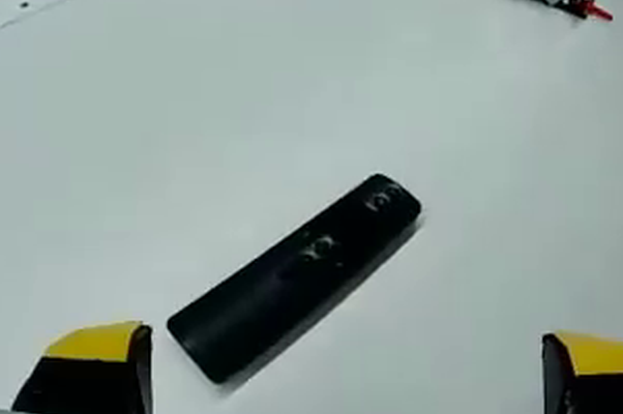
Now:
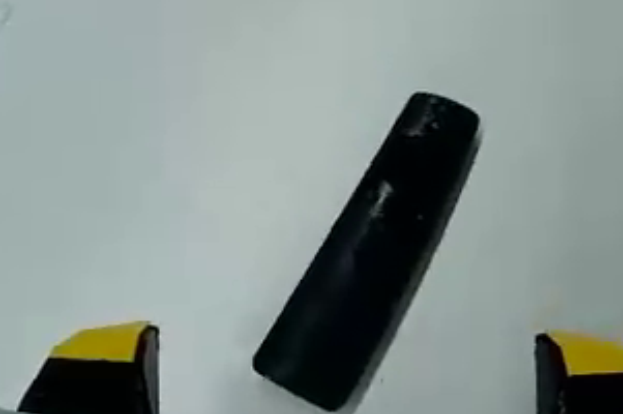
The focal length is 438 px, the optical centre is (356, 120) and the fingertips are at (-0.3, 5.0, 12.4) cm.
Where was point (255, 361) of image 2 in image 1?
[170, 323]
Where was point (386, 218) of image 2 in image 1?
[316, 258]
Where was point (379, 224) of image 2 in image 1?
[307, 259]
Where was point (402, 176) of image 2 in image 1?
[339, 231]
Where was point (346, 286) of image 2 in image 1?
[264, 295]
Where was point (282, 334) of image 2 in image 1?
[203, 311]
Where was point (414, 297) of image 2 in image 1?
[317, 327]
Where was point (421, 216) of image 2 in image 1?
[341, 264]
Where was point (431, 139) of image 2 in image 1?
[376, 212]
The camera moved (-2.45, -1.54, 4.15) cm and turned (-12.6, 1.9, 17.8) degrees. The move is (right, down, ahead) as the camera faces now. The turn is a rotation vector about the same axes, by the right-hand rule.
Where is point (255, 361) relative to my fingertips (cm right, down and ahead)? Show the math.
In image 1: (170, 323)
Lens distortion: too large to triangulate
Depth ~ 13.8 cm
Right of the camera ~ -3.6 cm
Down from the camera ~ 8.7 cm
Offset = (right, down, depth) - fingertips = (-3.6, 8.7, 13.8) - (-0.3, 5.0, 12.4) = (-3.3, 3.7, 1.4) cm
Would closing now pinch that exact spot? no
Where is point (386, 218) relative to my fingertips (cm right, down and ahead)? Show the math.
In image 1: (316, 258)
Lens distortion: small
Corrected for the turn = (316, 258) rotated by (12.6, -1.9, -17.8) degrees = (331, 167)
Disparity in x = 331 - 386 = -55 px
Pixels from centre = 331 - 356 = -25 px
Depth = (focal length * move right - pixels from centre * move ahead) / disparity = (438 * (-2.45) - (-25) * 4.15) / (-55) = (-1073.1 - (-103.75)) / (-55) = -969.35 / (-55) = 17.6 cm
Right of the camera = (x - centre x) * depth / focal length = (386 - 356) * 17.6 / 438 = 1.2 cm
Down from the camera = (y - centre y) * depth / focal length = (218 - 120) * 17.6 / 438 = 3.9 cm
Offset = (right, down, depth) - fingertips = (1.2, 3.9, 17.6) - (-0.3, 5.0, 12.4) = (1.5, -1.1, 5.2) cm
Would closing now pinch that exact spot? no
